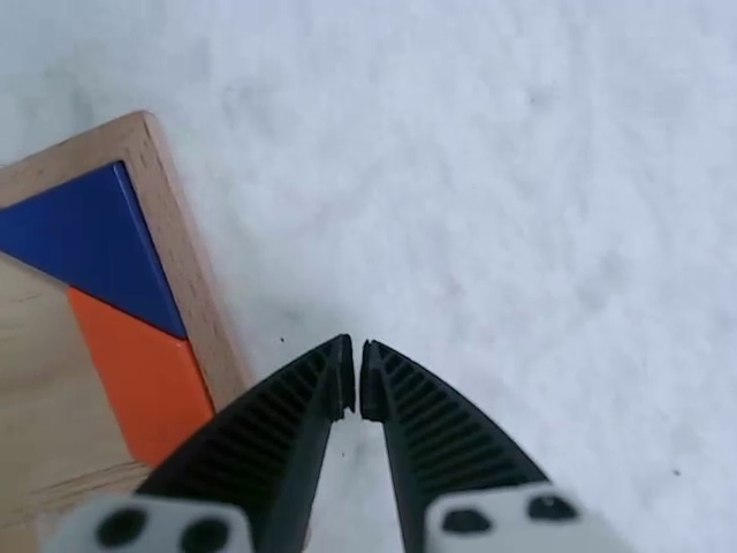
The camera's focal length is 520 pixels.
Camera distance of the spot at column 682, row 85?
A. 5 inches
B. 1 inch
C. 3 inches
D. 2 inches
Answer: A. 5 inches
How far does the camera sit from the spot at column 557, row 77?
A. 5 inches
B. 8 inches
Answer: A. 5 inches
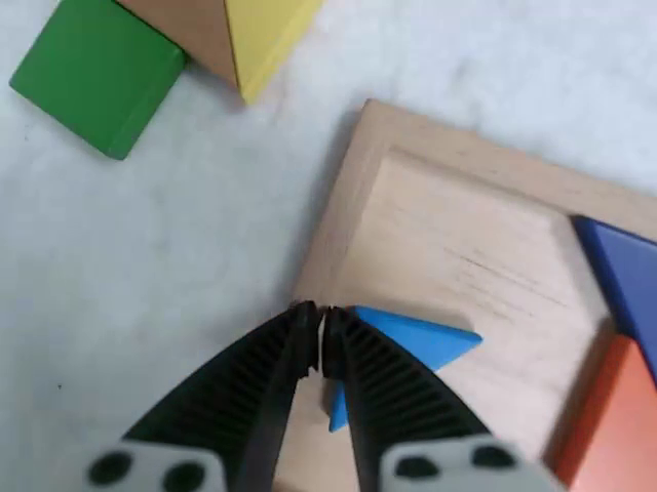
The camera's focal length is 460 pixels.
Camera distance of the spot at column 392, row 89?
A. 5 inches
B. 3 inches
Answer: A. 5 inches
How far does the camera sit from the spot at column 575, row 454?
A. 3 inches
B. 5 inches
Answer: B. 5 inches
